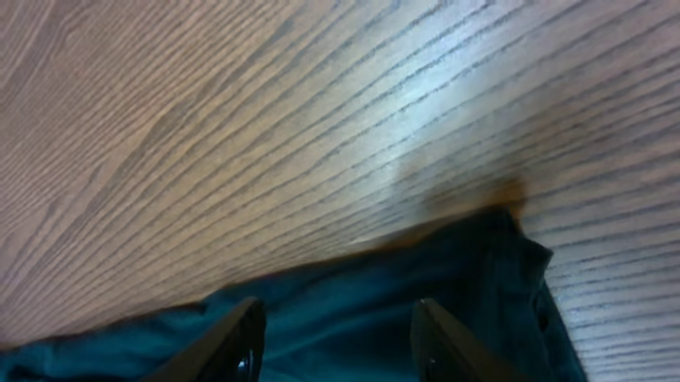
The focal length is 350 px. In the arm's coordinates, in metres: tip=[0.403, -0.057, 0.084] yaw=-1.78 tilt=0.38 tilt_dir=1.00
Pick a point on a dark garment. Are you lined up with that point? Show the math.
Dark garment: pixel (338, 302)
Where the gripper would land: (400, 208)
Gap right in the picture ≈ -0.027 m
Gap up in the picture ≈ -0.052 m
Picture right, in the arm's axes = (cos(yaw), sin(yaw)) = (cos(-1.78), sin(-1.78)) = (-0.208, -0.978)
Picture up, in the arm's axes = (-sin(yaw), cos(yaw)) = (0.978, -0.208)
Move = gap right × picture right + gap up × picture up = -0.027 × (-0.208, -0.978) + (-0.052) × (0.978, -0.208) = (-0.045, 0.037) m
Target = tip + move = (0.403, -0.057) + (-0.045, 0.037) = (0.358, -0.020) m
Distance to move = √((-0.045)² + 0.037²) = 0.058 m
Lined up (within 0.02 m)? 0.058 ≥ 0.02, so no
